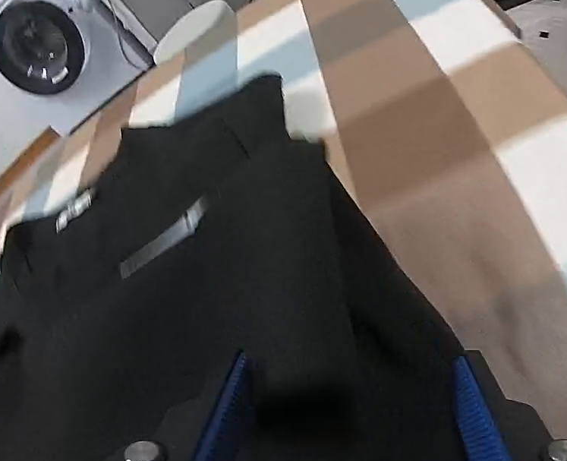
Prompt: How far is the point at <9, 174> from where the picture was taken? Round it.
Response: 268cm

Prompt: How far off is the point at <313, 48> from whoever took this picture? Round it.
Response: 35cm

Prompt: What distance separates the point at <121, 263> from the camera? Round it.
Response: 30cm

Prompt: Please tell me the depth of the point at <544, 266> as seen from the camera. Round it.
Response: 16cm

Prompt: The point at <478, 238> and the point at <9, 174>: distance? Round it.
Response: 316cm

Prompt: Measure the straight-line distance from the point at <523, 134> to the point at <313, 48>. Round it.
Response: 20cm

